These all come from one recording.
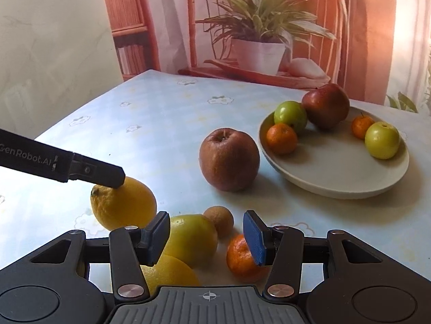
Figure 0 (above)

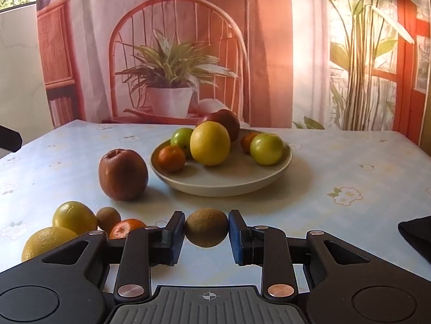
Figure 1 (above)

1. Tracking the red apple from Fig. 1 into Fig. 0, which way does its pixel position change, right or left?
Right
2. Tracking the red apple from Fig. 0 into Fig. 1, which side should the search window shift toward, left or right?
Left
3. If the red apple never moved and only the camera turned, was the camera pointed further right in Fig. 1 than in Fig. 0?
Yes
